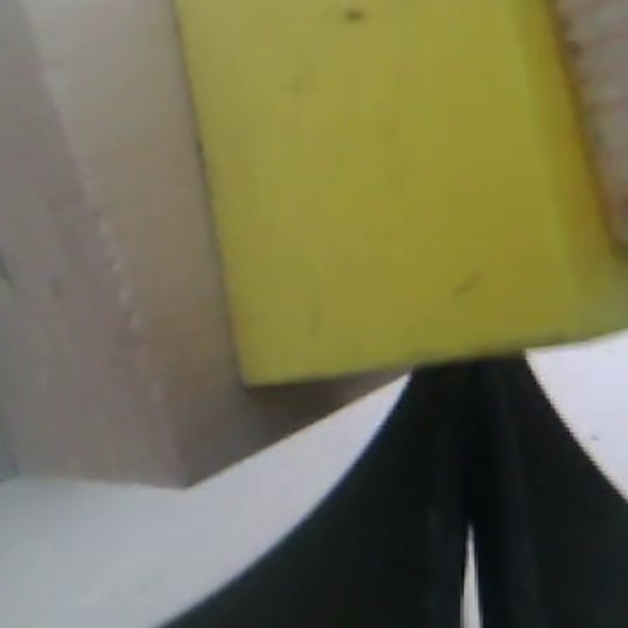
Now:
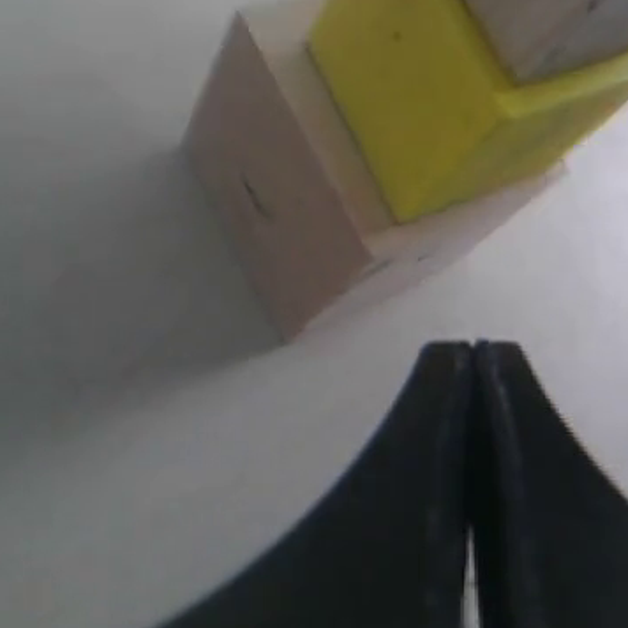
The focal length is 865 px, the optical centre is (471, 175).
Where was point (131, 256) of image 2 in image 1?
out of view
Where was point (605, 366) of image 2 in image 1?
hidden
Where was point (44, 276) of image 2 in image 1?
out of view
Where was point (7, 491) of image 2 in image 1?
out of view
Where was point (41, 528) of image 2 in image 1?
out of view
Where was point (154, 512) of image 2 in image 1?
out of view
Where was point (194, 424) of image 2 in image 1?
out of view
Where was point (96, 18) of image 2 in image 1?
out of view
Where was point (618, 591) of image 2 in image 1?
on the gripper
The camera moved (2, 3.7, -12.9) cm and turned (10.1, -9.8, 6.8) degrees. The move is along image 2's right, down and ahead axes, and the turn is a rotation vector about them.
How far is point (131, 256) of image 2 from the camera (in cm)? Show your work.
Match in image 1: out of view, so can't triangulate
Depth ≈ 28.2 cm
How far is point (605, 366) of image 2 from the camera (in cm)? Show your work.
Match in image 1: hidden, so can't triangulate
Depth ≈ 35.1 cm
